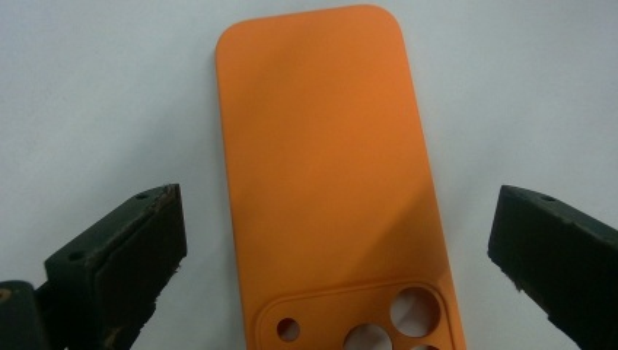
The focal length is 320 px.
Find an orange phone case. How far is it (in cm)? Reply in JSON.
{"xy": [328, 168], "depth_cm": 11.7}
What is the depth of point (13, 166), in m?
0.132
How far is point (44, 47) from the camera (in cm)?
13.9
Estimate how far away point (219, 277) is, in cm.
12.5
